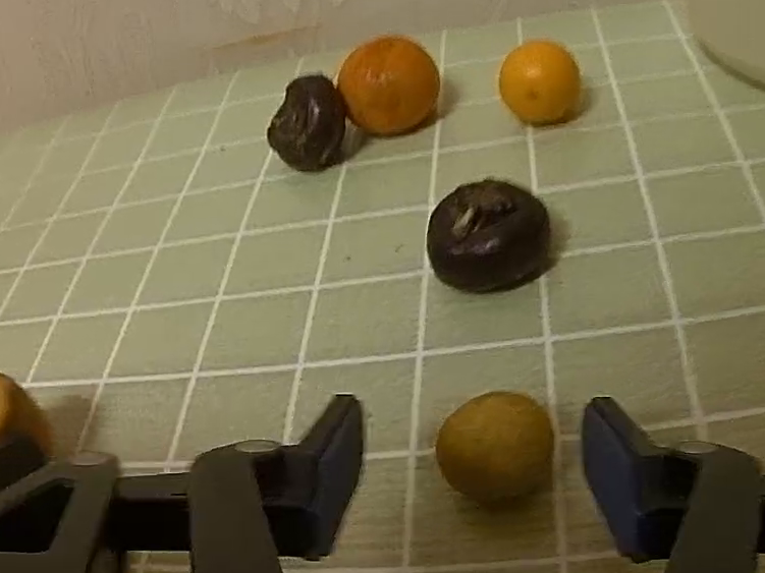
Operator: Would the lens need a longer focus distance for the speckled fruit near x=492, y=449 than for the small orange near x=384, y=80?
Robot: No.
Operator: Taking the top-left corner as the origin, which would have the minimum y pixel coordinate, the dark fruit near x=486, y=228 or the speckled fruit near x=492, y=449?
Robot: The dark fruit.
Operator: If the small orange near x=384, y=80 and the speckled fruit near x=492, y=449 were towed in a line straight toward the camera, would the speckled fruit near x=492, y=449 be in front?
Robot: Yes.
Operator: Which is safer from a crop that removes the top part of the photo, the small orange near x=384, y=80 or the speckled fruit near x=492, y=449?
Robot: The speckled fruit.
